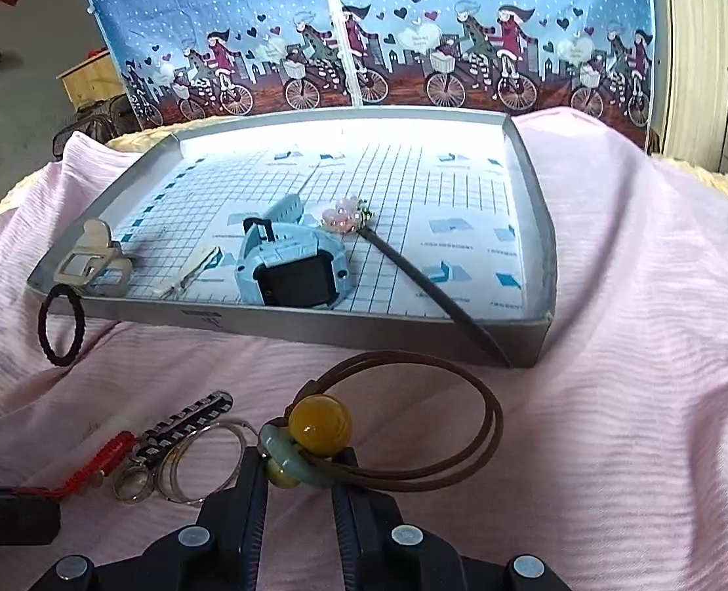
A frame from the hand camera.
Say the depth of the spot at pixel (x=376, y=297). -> 8.5in.
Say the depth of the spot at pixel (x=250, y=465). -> 3.9in.
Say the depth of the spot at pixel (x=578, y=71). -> 29.7in.
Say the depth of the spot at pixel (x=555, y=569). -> 4.1in.
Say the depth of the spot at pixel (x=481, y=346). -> 6.6in.
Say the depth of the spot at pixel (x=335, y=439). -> 4.1in.
